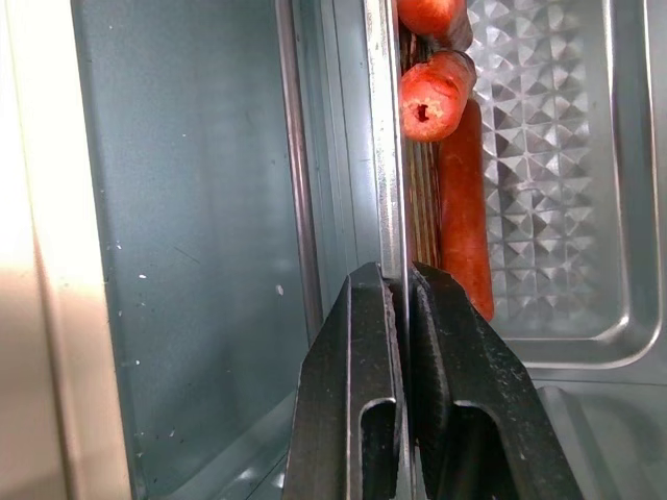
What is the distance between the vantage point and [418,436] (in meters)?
0.070

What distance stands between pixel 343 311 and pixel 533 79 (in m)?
0.200

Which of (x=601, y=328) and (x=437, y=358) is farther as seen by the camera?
(x=601, y=328)

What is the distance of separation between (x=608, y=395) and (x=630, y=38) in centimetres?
16.9

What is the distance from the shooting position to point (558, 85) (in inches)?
8.20

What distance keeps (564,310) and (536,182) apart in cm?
7.1

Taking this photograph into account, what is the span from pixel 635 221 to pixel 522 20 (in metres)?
0.116

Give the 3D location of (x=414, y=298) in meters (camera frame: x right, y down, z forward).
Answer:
(0.016, 0.009, 0.077)

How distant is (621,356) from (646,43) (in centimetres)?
14.7

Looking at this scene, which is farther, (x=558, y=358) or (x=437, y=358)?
(x=558, y=358)

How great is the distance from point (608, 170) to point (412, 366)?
0.626 ft

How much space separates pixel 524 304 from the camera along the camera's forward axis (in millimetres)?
228

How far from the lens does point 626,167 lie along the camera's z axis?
0.197 meters

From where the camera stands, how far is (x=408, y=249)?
0.080m

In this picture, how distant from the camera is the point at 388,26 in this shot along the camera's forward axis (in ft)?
0.252

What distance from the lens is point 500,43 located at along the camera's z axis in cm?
21.5

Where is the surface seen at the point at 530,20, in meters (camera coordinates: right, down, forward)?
(0.104, -0.118, 0.209)

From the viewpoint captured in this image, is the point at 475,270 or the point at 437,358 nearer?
the point at 437,358

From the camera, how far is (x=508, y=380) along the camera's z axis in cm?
6.1

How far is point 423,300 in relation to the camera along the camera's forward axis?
0.240 feet

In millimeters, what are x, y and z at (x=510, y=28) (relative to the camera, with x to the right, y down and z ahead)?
(95, -116, 213)
